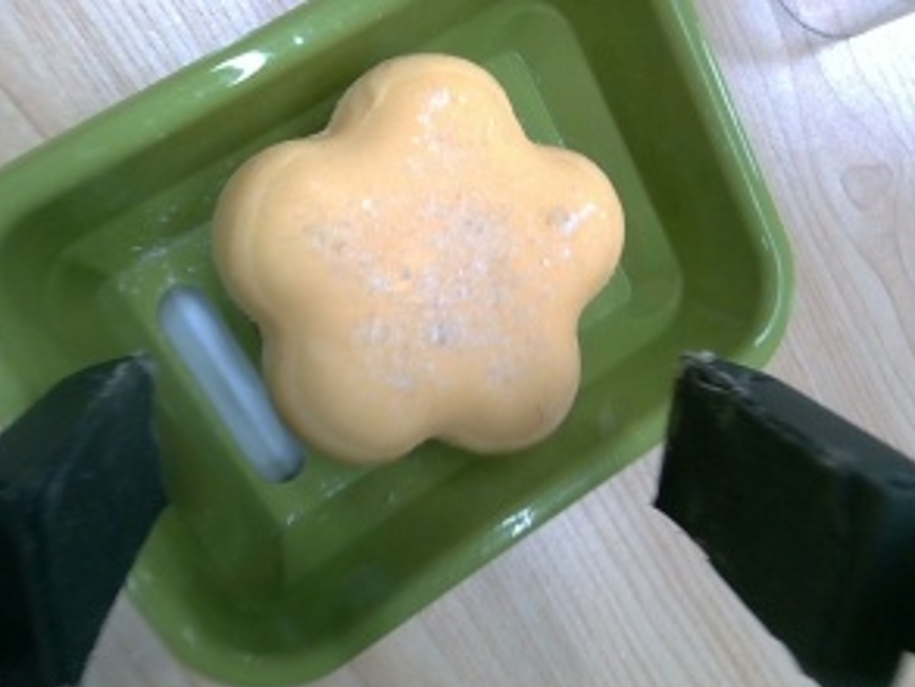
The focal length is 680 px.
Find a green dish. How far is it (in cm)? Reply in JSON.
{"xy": [288, 569], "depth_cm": 11.9}
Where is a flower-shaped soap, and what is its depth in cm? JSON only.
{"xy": [416, 232], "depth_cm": 7.6}
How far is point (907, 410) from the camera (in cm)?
17.8
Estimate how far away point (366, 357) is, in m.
0.08
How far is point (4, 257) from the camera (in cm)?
9.2
